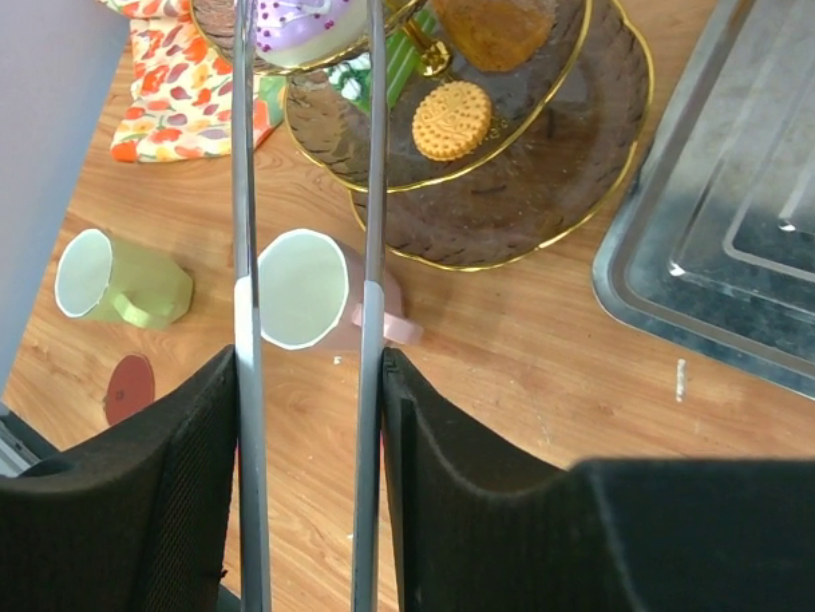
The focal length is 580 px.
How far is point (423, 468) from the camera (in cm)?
7.5
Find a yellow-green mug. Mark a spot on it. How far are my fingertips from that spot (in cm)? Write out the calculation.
Where the fingertips would meet: pixel (314, 363), depth ≈ 14.9 cm
Yellow-green mug: pixel (119, 283), depth ≈ 50.8 cm
Ahead = object depth - fingertip depth = 50.8 - 14.9 = 35.9 cm
Right of the fingertips ≈ -18.6 cm
Down from the fingertips ≈ -2.3 cm
Total distance = sqrt(ahead^2 + right^2 + down^2) = sqrt(35.9^2 + (-18.6)^2 + (-2.3)^2) = 40.5 cm
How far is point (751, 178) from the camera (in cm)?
35.4
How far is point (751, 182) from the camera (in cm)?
35.5
